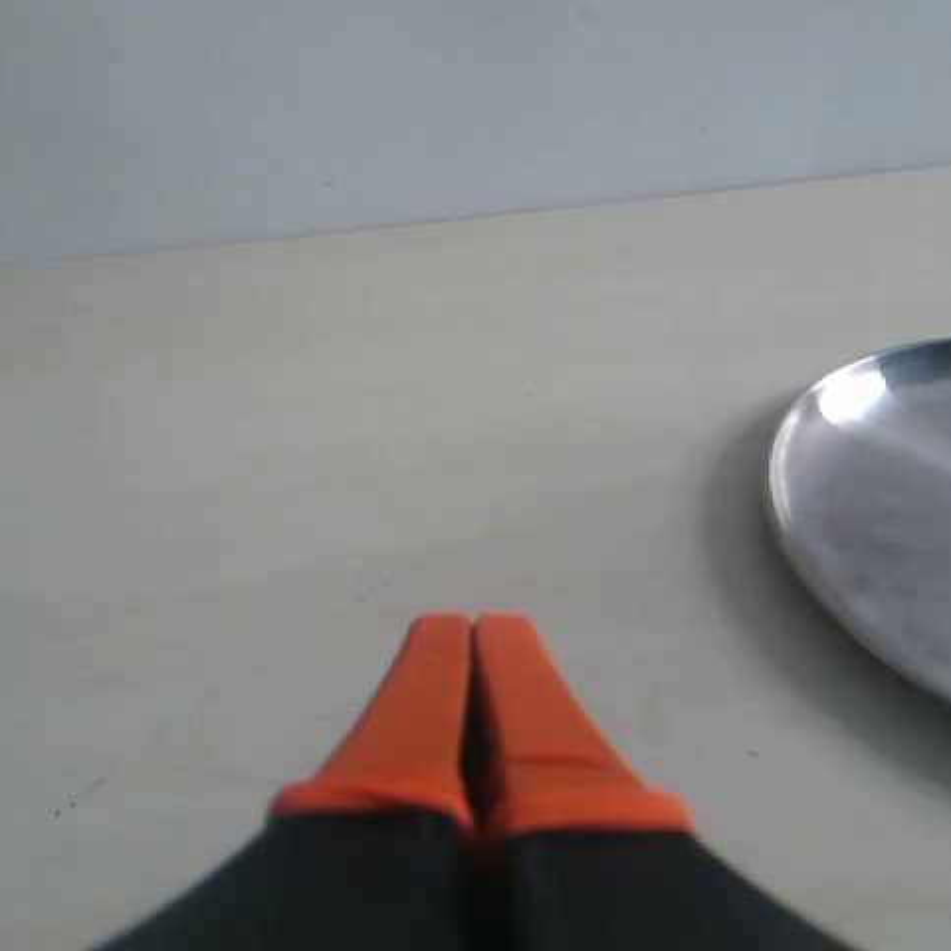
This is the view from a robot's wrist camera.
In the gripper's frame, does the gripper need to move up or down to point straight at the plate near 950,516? down
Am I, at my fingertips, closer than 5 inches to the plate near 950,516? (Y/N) N
